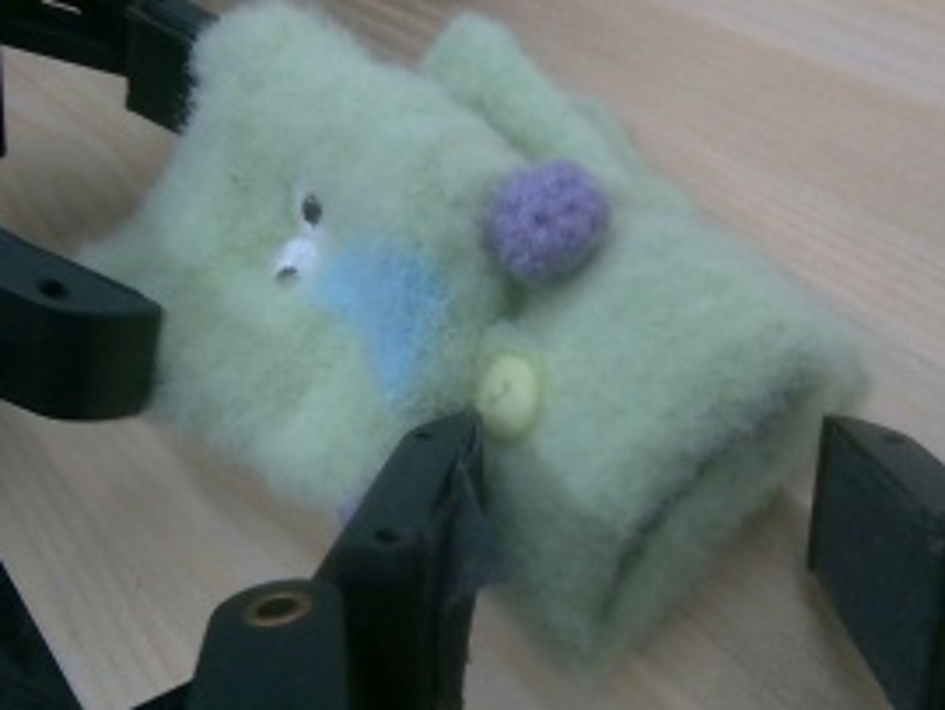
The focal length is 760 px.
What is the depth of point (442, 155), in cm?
10.1
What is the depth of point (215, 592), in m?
0.145
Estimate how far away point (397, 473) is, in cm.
7.9
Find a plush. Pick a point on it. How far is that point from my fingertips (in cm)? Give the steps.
Where the fingertips would meet: at (639, 463), depth: about 11.2 cm
Plush: at (414, 246), depth: about 10.5 cm
Forward = object depth - fingertip depth = 10.5 - 11.2 = -0.7 cm
Right of the fingertips: about -3.2 cm
Down from the fingertips: about -3.0 cm
Straight-line distance = sqrt(forward^2 + right^2 + down^2) = sqrt((-0.7)^2 + (-3.2)^2 + (-3.0)^2) = 4.4 cm
